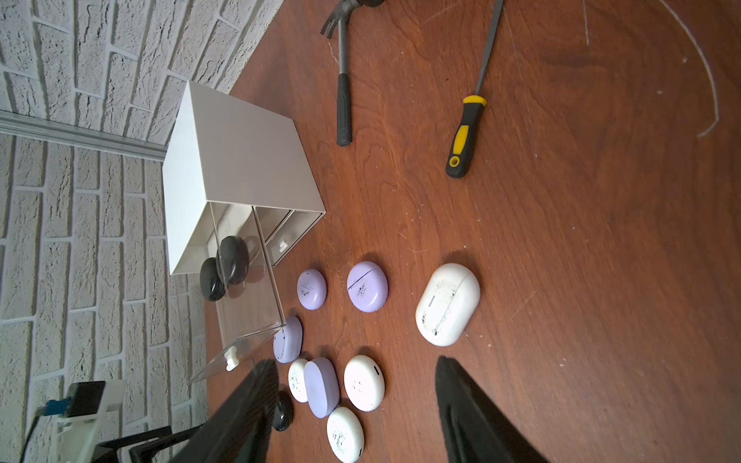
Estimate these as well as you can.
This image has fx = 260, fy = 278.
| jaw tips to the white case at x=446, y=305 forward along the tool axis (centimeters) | 9.3 |
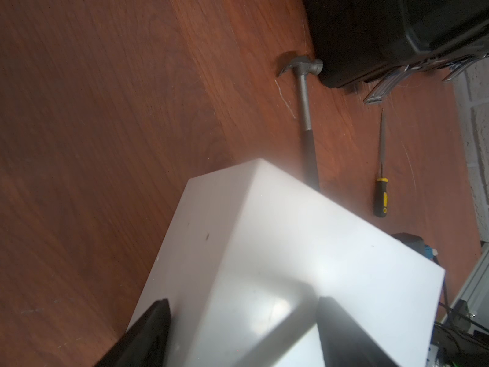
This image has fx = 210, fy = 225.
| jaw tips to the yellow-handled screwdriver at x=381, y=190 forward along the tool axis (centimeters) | 23.3 |
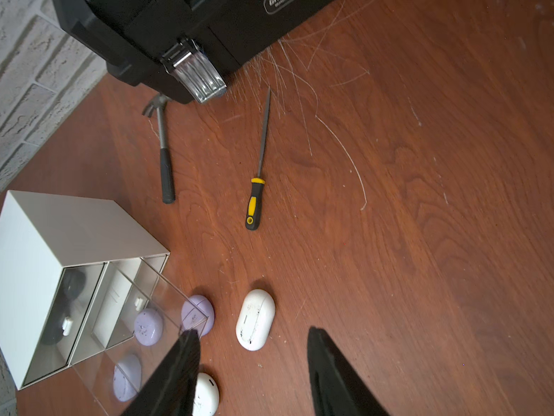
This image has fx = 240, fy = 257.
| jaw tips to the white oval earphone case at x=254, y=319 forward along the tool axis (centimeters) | 12.9 |
